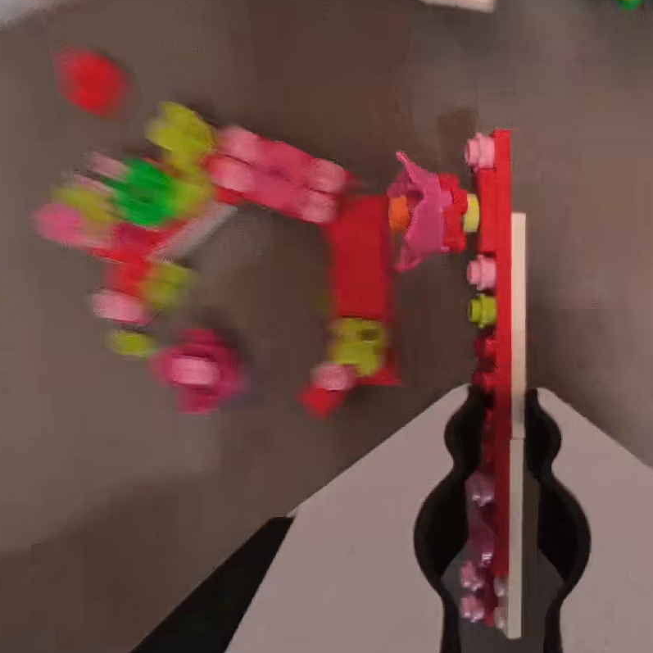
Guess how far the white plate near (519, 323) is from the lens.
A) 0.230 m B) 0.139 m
B)
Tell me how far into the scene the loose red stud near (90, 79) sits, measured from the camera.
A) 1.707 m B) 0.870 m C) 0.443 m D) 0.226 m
D)
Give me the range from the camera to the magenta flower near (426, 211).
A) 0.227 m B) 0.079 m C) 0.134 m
C)
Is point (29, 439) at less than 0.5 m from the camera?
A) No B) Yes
B)
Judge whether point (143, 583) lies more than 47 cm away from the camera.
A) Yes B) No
B)
